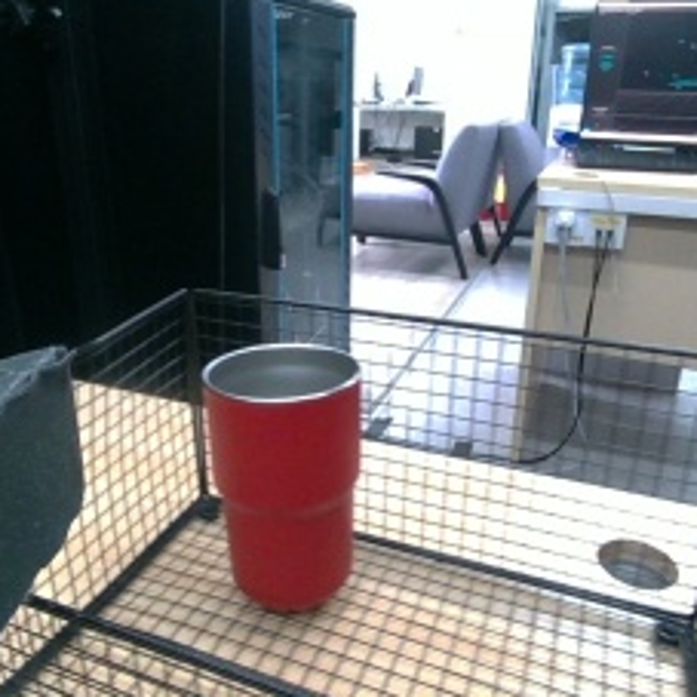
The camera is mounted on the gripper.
Going by the photo, to move the cup at (284, 474) to where the small dark disc at (637, 563) is, would you go right or left?
=> right
Quick check: is the cup at (284, 474) more than 0.1 metres wide? (Y/N)
=> N
